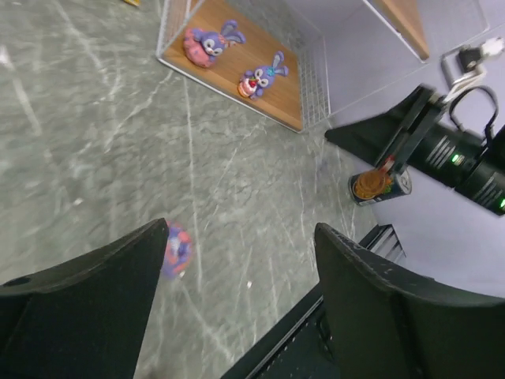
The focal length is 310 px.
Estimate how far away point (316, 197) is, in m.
0.600
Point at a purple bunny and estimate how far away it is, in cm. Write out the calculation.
Position in the image: (215, 43)
Endpoints: (202, 46), (237, 25)
Size in pixels = √((237 - 202)² + (46 - 25)²) = 41 px
True size ≈ 5.8 cm
Distance = focal length × true size / size in pixels = 310 × 5.8 / 41 = 43.9 cm
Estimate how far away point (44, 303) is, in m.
0.063
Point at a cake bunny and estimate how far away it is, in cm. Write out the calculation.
Position in the image: (258, 80)
Endpoints: (239, 93), (280, 66)
Size in pixels = √((280 - 239)² + (93 - 66)²) = 49 px
True size ≈ 7.7 cm
Distance = focal length × true size / size in pixels = 310 × 7.7 / 49 = 48.7 cm
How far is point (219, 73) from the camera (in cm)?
49.4
